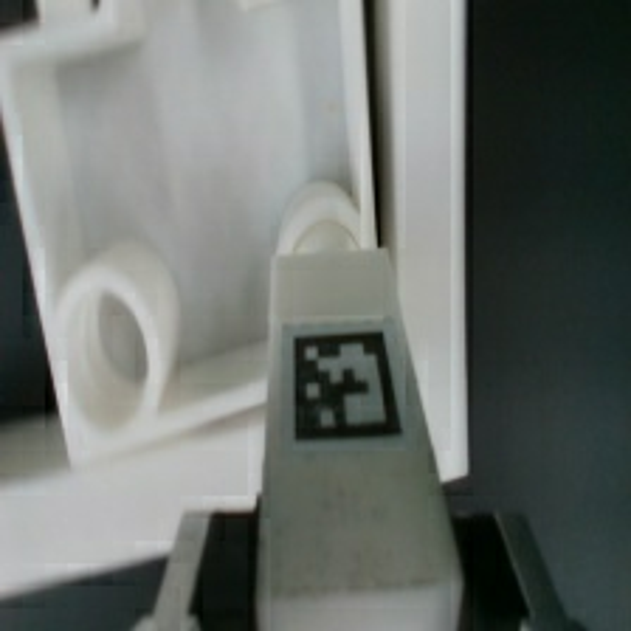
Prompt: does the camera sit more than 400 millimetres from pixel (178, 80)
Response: No

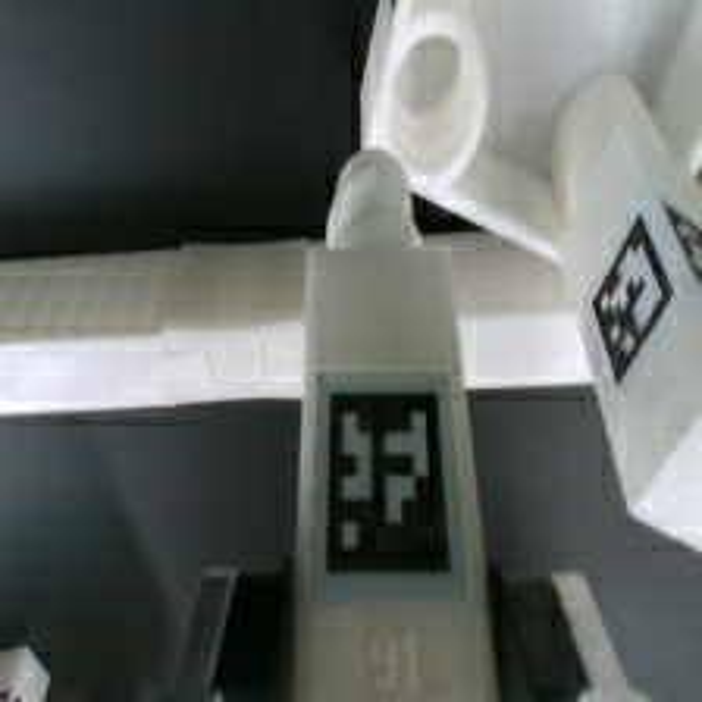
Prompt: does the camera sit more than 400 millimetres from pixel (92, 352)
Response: No

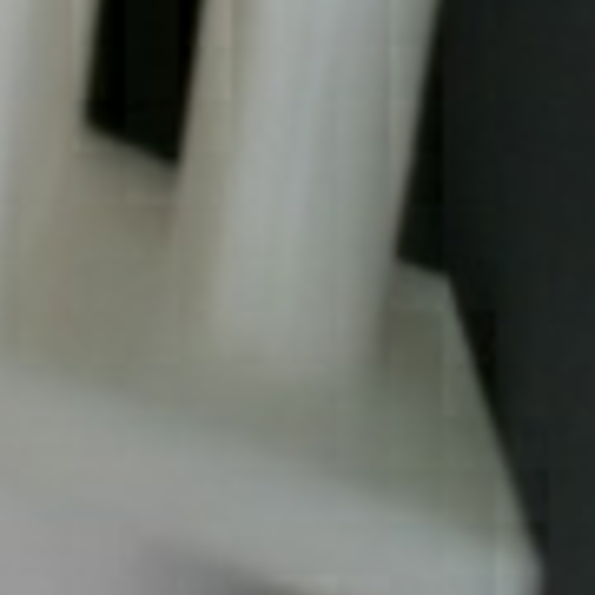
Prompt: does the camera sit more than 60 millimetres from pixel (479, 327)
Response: Yes

